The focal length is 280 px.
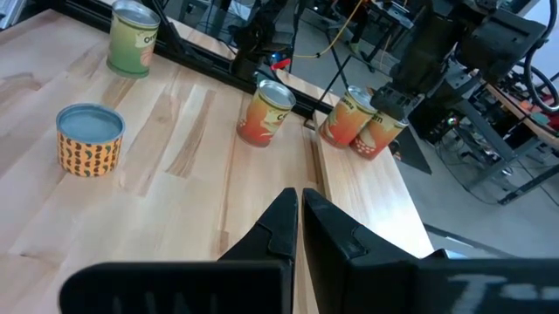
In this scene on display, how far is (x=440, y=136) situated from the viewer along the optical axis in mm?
3191

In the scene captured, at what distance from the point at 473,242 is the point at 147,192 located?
255.7cm

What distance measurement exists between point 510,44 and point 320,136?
300mm

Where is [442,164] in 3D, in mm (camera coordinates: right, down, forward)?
(1712, 90, 2973)

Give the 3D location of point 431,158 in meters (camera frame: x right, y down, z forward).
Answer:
(1.595, 0.026, 2.963)

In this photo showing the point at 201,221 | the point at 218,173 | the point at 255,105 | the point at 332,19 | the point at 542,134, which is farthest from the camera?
the point at 332,19

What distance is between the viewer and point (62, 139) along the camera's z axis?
294 mm

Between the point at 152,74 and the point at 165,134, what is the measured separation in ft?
0.505

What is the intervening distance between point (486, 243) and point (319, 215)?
2812 mm

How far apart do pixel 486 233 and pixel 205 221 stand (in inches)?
110.10

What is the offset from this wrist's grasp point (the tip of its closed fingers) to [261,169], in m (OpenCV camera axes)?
(-0.038, 0.004, 0.363)

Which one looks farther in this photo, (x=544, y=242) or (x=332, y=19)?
(x=332, y=19)

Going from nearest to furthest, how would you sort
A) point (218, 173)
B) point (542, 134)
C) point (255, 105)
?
point (218, 173) → point (255, 105) → point (542, 134)

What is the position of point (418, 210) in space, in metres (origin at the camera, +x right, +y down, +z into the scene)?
(1.053, 0.412, 2.139)

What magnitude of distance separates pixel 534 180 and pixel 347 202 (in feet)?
11.175

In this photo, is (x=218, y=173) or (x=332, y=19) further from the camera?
(x=332, y=19)

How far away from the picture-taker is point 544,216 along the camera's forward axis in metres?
3.265

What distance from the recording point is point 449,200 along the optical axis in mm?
2488

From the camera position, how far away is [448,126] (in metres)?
3.133

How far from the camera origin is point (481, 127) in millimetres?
2806

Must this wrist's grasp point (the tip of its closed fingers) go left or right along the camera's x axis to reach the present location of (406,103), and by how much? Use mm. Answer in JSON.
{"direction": "right", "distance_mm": 189}

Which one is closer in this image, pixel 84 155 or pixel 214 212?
pixel 84 155

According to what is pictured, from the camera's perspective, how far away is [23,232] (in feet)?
0.860

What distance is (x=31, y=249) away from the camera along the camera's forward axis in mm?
256

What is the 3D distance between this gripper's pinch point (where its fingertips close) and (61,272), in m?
0.266

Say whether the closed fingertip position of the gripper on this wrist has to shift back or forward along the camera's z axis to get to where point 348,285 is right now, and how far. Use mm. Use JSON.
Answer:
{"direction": "back", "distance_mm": 52}

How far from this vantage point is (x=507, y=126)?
2.873 meters
